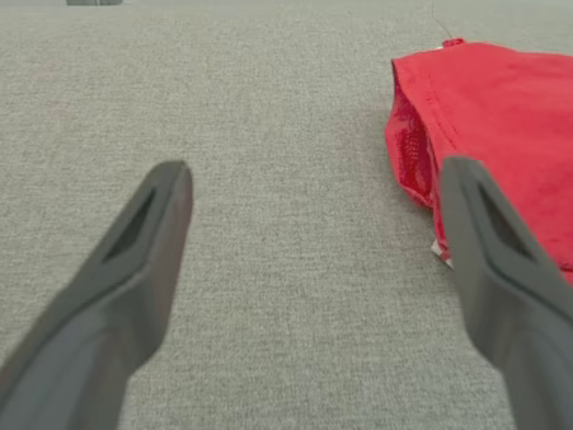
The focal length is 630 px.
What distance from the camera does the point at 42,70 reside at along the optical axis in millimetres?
382

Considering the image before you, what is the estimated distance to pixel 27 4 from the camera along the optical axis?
804 millimetres

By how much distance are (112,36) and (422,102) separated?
24.8 centimetres

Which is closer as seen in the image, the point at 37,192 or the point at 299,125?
the point at 37,192

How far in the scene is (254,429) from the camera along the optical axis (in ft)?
0.718

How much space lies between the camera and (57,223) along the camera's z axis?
10.99 inches

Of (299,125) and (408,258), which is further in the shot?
(299,125)

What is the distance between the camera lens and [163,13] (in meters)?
0.478

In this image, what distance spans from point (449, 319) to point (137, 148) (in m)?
0.172

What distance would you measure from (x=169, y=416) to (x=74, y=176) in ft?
0.435

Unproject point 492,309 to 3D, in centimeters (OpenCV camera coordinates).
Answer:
(2.7, 1.2, 8.5)

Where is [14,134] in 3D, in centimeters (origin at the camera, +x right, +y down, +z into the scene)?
(-14.2, -4.2, 32.6)

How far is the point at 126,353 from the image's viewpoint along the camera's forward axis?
0.273 ft

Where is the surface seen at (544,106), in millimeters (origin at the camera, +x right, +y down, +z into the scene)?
(120, -50, 285)

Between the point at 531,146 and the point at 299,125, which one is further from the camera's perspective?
the point at 299,125

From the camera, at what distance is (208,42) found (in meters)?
0.421

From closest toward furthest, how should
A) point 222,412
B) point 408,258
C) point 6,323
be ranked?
1. point 222,412
2. point 6,323
3. point 408,258

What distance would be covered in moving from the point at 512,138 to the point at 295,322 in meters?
0.124

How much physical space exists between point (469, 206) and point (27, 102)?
31.5 cm

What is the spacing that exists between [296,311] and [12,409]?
0.611 feet

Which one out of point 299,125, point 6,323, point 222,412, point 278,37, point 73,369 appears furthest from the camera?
point 278,37

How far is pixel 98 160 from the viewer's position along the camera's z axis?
1.019 ft

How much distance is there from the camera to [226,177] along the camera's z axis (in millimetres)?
305
